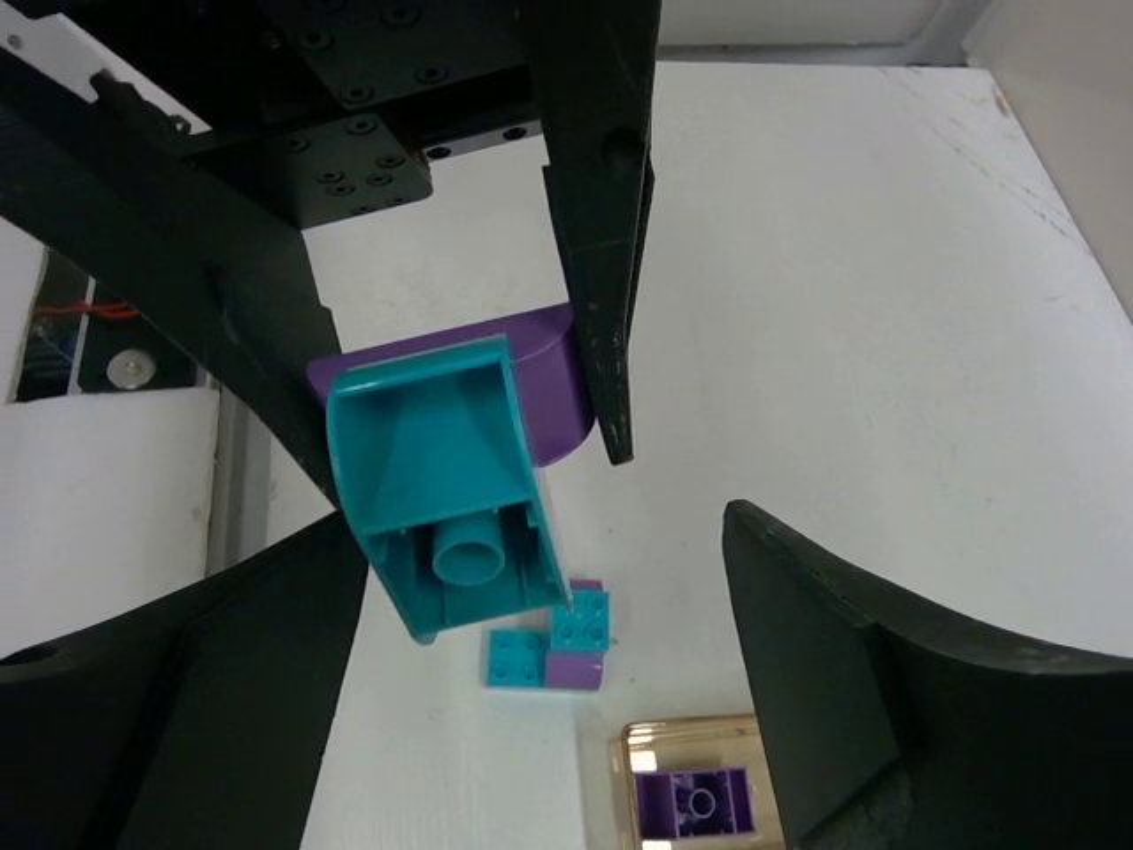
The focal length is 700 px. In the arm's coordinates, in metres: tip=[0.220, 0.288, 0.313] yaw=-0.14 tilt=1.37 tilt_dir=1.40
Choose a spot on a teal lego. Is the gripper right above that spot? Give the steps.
Teal lego: pixel (431, 461)
Spot straight below the gripper: (486, 701)
Offset right in the image ~ -0.023 m
Offset up in the image ~ 0.000 m
Image right, in the arm's axes = (cos(yaw), sin(yaw)) = (cos(-0.14), sin(-0.14)) = (0.990, -0.140)
Image up, in the arm's axes = (-sin(yaw), cos(yaw)) = (0.140, 0.990)
Move = offset right * image right + offset up * image up = -0.023 * (0.990, -0.140) + 0.000 * (0.140, 0.990) = (-0.023, 0.003) m
Target = tip + move = (0.220, 0.288) + (-0.023, 0.003) = (0.197, 0.291) m
Distance to move = sqrt((-0.023)**2 + 0.003**2) = 0.023 m
Lined up (within 0.02 m)? 0.023 >= 0.02, so no
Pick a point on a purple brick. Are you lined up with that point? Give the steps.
Purple brick: pixel (572, 672)
Spot straight below the gripper: (486, 701)
Offset right in the image ~ 0.046 m
Offset up in the image ~ 0.012 m
Image right, in the arm's axes = (cos(yaw), sin(yaw)) = (cos(-0.14), sin(-0.14)) = (0.990, -0.140)
Image up, in the arm's axes = (-sin(yaw), cos(yaw)) = (0.140, 0.990)
Move = offset right * image right + offset up * image up = 0.046 * (0.990, -0.140) + 0.012 * (0.140, 0.990) = (0.047, 0.005) m
Target = tip + move = (0.220, 0.288) + (0.047, 0.005) = (0.267, 0.293) m
Distance to move = sqrt(0.047**2 + 0.005**2) = 0.047 m
Lined up (within 0.02 m)? 0.047 >= 0.02, so no
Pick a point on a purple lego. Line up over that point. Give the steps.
Purple lego: pixel (691, 804)
Spot straight below the gripper: (486, 701)
Offset right in the image ~ 0.105 m
Offset up in the image ~ -0.054 m
Image right, in the arm's axes = (cos(yaw), sin(yaw)) = (cos(-0.14), sin(-0.14)) = (0.990, -0.140)
Image up, in the arm's axes = (-sin(yaw), cos(yaw)) = (0.140, 0.990)
Move = offset right * image right + offset up * image up = 0.105 * (0.990, -0.140) + (-0.054) * (0.140, 0.990) = (0.096, -0.068) m
Target = tip + move = (0.220, 0.288) + (0.096, -0.068) = (0.316, 0.220) m
Distance to move = sqrt(0.096**2 + (-0.068)**2) = 0.118 m
Already lined up (within 0.02 m)? 0.118 >= 0.02, so no
